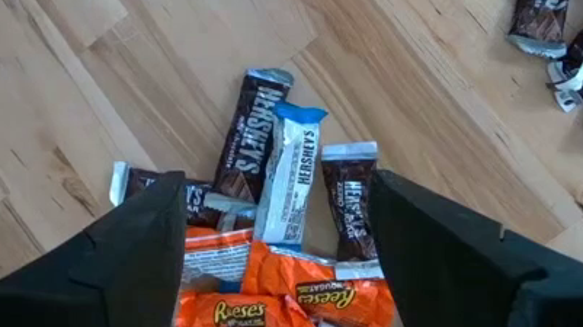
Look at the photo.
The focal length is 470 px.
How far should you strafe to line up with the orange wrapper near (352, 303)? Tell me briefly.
5.1 cm to the right.
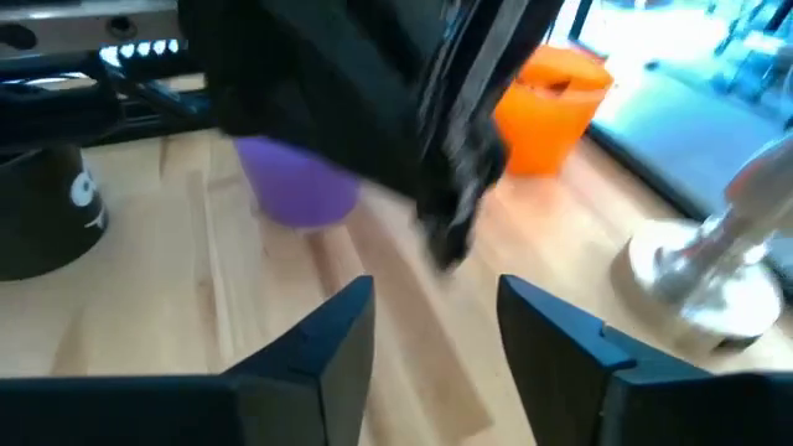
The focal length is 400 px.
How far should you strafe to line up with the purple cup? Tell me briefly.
10.5 cm to the left.
